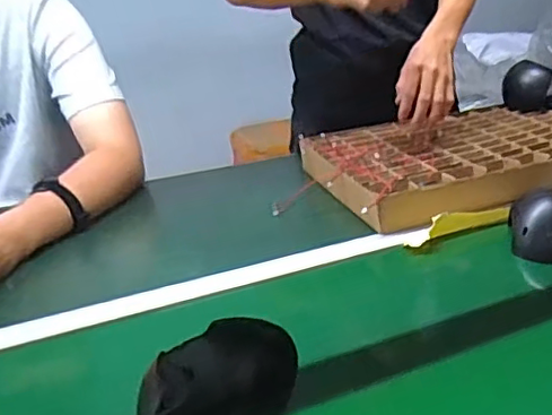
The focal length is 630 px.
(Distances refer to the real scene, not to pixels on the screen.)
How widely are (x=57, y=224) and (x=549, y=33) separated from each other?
1.74 metres

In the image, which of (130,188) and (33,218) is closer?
(33,218)

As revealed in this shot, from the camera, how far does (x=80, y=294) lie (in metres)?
0.95

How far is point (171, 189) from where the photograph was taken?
3.577 feet

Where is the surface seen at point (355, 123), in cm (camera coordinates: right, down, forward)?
(14.0, -14.3, 109.0)

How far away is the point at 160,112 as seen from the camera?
2.38 meters

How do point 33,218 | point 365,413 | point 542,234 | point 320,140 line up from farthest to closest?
point 365,413
point 320,140
point 33,218
point 542,234

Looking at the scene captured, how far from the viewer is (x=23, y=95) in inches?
43.66

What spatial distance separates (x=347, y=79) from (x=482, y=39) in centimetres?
136.3

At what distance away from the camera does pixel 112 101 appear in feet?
3.56

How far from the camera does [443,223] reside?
0.77 meters

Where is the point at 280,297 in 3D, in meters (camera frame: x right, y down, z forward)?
(0.014, 0.172, 1.215)

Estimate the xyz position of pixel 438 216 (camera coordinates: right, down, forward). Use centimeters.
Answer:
(20.4, 1.0, 76.9)

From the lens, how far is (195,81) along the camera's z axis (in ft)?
7.59

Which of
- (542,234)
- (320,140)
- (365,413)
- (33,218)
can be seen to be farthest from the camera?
(365,413)

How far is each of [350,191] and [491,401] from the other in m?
0.52

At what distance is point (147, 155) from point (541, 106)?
5.261 ft

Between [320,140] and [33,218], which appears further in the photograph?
[320,140]

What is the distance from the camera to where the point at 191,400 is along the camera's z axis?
513 millimetres

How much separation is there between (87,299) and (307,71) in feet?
1.63

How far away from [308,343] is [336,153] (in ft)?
1.45

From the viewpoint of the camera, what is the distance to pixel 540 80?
1049mm

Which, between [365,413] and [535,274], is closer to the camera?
[535,274]
